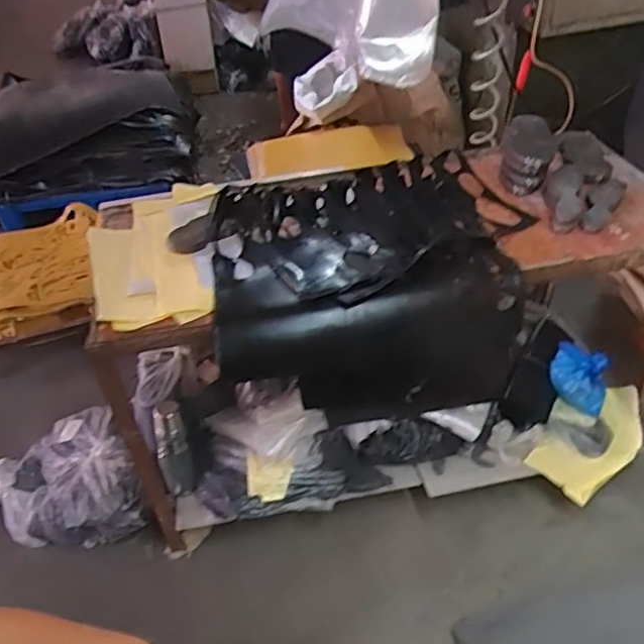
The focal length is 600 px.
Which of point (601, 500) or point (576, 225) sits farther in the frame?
point (601, 500)

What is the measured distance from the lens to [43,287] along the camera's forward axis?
2.16 m

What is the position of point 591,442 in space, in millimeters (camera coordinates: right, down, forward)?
(653, 294, 1484)

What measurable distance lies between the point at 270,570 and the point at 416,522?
378 millimetres

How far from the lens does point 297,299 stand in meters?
1.12

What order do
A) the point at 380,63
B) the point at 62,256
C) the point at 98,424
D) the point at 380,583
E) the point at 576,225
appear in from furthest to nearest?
the point at 62,256
the point at 98,424
the point at 380,583
the point at 576,225
the point at 380,63

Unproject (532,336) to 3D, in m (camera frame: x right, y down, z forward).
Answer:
(0.563, 0.040, 1.639)

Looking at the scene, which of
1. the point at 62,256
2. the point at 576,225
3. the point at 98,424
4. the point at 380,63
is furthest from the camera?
the point at 62,256

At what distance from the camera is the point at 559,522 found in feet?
4.90

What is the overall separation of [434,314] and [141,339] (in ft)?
1.79

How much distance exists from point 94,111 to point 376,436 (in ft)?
6.49

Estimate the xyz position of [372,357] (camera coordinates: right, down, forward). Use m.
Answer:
(0.101, 0.072, 1.207)

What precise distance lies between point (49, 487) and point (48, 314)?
778 millimetres

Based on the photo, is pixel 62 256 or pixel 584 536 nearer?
pixel 584 536

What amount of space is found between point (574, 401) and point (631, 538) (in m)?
0.35

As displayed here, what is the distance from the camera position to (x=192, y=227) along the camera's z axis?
130.7 centimetres

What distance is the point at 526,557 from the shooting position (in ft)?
4.76

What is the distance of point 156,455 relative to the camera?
1.39 metres

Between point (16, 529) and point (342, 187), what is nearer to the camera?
point (342, 187)

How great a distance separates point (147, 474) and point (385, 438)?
588 mm

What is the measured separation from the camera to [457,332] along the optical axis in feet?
4.04

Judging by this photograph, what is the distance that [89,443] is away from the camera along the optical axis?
1.51m

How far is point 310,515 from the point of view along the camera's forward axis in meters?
1.47
